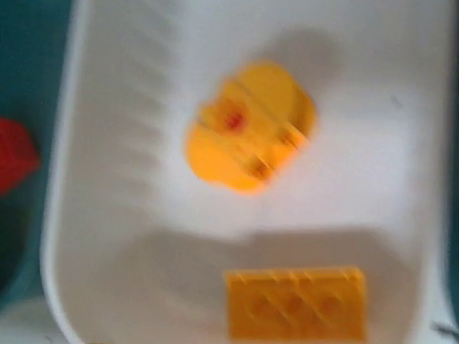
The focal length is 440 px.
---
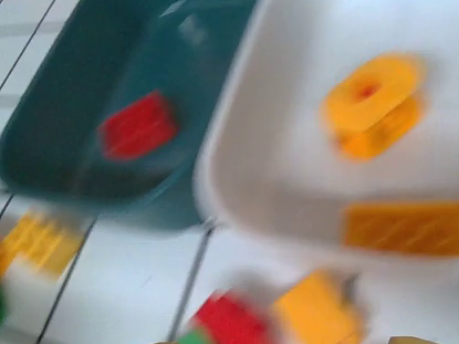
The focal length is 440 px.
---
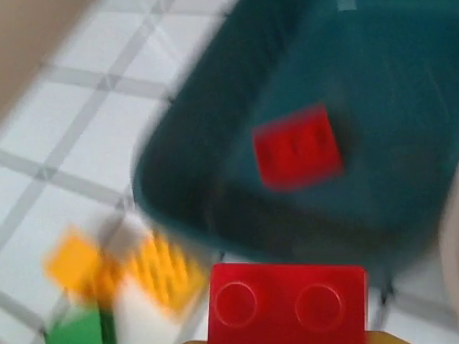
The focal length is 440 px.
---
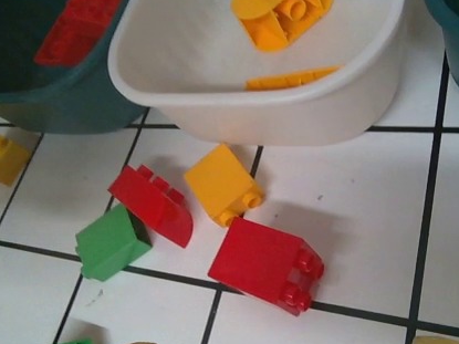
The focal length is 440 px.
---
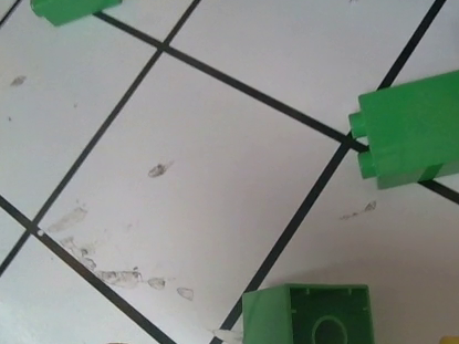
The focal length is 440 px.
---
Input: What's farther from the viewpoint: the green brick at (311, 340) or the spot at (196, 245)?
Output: the spot at (196, 245)
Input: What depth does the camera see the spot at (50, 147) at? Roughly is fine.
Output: ~21 cm
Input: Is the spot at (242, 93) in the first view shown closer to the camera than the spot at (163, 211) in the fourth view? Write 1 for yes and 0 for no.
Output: 1
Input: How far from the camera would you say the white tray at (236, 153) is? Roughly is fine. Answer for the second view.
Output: ~25 cm
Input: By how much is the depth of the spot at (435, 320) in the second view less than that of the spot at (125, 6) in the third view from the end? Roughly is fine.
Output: 27 cm
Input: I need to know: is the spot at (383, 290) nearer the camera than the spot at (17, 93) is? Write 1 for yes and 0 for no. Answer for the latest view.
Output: 1
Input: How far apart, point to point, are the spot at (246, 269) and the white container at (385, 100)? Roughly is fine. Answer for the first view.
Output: ~11 cm
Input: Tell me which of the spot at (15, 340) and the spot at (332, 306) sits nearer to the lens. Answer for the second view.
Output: the spot at (332, 306)
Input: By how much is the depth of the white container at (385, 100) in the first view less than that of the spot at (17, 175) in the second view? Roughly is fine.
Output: 10 cm
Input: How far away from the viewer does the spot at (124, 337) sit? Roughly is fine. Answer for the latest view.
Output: ~17 cm
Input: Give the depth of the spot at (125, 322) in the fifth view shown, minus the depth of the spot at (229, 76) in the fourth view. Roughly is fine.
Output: -13 cm
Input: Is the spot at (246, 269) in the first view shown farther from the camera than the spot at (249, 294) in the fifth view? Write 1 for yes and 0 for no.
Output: 1
